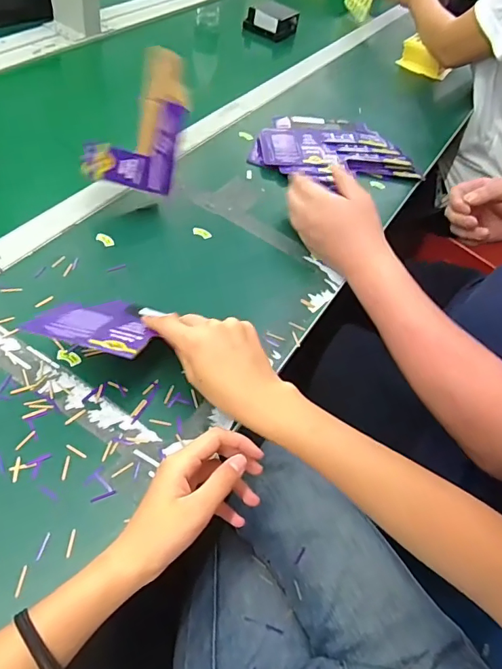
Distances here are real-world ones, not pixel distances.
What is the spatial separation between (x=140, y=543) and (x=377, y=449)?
0.607 feet

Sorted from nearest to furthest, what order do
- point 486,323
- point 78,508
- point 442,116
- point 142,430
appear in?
point 78,508 < point 142,430 < point 486,323 < point 442,116

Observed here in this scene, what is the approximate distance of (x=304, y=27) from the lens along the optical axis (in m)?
1.480

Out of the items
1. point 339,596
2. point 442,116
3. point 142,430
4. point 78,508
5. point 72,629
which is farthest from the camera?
point 442,116

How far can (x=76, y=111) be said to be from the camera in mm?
984

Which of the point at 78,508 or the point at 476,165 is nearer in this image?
the point at 78,508

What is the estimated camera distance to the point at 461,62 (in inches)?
33.76

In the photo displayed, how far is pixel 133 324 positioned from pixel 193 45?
37.95 inches

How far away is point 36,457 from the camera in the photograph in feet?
1.255

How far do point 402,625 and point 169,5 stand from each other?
47.29 inches

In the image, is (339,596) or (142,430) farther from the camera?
(339,596)

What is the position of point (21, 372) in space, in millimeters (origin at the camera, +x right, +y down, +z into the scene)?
(-210, 35, 425)

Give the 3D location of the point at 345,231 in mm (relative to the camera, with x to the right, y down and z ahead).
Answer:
(109, -118, 533)

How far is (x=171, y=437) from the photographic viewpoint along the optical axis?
41.4cm

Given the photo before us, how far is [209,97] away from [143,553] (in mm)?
1181

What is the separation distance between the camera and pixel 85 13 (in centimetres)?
80.0

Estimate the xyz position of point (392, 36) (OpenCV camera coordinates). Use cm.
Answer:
(33.2, -69.9, 108.7)

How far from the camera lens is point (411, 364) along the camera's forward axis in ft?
1.558

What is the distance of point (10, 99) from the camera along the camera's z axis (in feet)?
3.113

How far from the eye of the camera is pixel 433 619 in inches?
18.65

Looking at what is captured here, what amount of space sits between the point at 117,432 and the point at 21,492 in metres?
0.085

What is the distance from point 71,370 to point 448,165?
0.906 meters

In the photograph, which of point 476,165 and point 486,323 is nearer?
point 486,323
